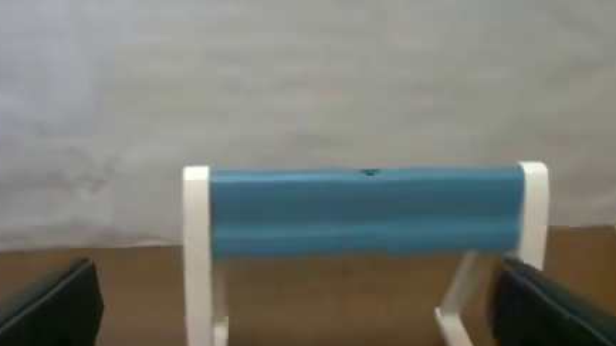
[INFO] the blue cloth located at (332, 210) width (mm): 69
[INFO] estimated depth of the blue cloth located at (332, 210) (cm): 37.6
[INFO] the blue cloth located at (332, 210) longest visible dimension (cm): 25.4
